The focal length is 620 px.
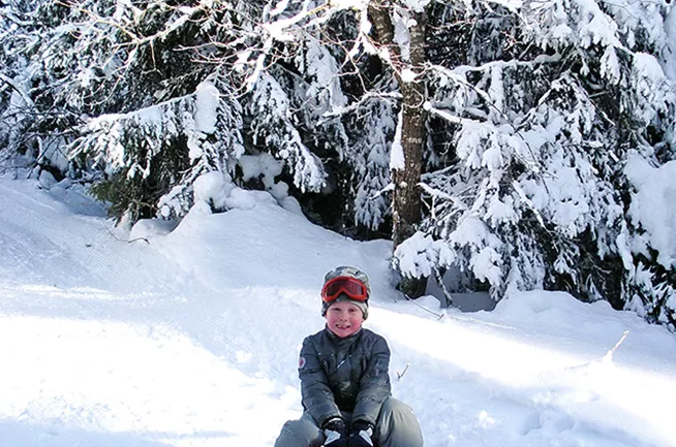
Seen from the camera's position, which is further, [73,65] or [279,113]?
[73,65]

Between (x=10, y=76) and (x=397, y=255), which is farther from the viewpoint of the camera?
(x=10, y=76)

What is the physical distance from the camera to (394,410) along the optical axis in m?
2.95

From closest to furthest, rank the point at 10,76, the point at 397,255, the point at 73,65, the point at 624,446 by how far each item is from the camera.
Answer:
1. the point at 624,446
2. the point at 397,255
3. the point at 73,65
4. the point at 10,76

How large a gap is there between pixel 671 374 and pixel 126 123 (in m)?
6.36

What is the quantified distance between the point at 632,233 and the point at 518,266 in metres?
1.35

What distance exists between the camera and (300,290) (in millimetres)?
6430

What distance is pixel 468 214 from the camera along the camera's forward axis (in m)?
6.42

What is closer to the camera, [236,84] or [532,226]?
[532,226]

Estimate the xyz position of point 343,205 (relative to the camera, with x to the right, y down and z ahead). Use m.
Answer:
(0.09, -0.26, 9.18)

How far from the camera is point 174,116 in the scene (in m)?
7.92

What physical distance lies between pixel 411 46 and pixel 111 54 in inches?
152

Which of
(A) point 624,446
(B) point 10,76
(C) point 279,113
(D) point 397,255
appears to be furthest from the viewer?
(B) point 10,76

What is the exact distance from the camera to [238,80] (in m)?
8.22

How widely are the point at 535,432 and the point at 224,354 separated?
2.65m

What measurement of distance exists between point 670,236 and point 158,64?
6.77 m

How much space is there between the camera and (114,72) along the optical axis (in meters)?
8.25

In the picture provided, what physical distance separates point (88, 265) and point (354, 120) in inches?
157

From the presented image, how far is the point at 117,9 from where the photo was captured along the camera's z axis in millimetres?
7687

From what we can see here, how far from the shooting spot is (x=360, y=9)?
6.03 m

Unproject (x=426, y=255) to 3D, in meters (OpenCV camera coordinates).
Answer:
(0.93, 0.34, 6.48)

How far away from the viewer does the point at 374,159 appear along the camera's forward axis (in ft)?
27.2

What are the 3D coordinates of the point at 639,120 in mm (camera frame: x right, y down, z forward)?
(3256, -1117, 6629)
